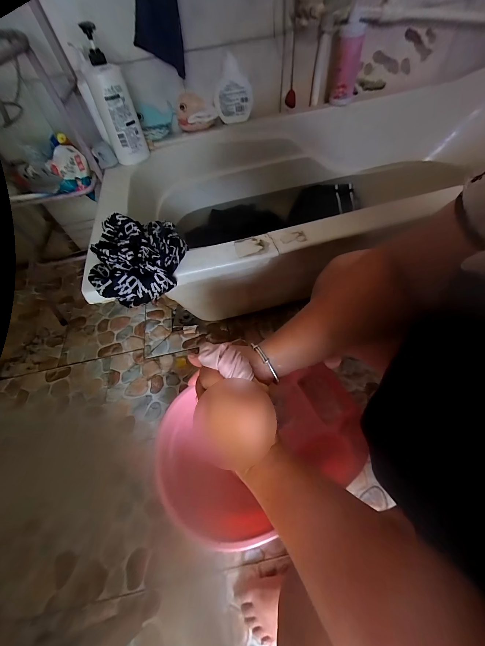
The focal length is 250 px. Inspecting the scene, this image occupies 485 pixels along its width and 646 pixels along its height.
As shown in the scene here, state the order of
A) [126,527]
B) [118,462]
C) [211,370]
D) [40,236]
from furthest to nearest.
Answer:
1. [40,236]
2. [118,462]
3. [126,527]
4. [211,370]

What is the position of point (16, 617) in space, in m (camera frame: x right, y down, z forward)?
(-0.475, 0.620, 0.531)

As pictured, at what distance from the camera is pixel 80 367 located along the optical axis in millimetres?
871

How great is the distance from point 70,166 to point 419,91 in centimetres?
124.0

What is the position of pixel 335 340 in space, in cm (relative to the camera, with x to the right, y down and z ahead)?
(12.3, 2.3, 33.4)

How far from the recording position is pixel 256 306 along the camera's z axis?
0.80 m

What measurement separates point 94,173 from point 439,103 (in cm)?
125.5

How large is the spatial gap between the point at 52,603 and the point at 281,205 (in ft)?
4.25

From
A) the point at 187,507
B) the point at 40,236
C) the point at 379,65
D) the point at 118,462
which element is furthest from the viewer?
the point at 40,236

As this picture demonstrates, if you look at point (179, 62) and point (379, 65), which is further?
point (379, 65)

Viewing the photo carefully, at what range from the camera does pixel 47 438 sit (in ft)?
2.40

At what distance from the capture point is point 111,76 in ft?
2.09

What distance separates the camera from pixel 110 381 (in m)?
0.83

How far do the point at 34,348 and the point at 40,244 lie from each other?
1.508 ft

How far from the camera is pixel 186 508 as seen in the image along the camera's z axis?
0.52 metres

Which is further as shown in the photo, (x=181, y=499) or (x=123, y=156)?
(x=123, y=156)

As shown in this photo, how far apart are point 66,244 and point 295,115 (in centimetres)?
107.1

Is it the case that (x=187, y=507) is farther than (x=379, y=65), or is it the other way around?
(x=379, y=65)

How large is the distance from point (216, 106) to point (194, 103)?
0.07 m

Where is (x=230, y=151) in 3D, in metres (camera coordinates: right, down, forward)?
(-0.045, -0.655, 0.965)

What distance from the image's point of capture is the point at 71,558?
58.3 cm

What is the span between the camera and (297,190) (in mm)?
1043

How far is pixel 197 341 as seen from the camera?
34.25 inches
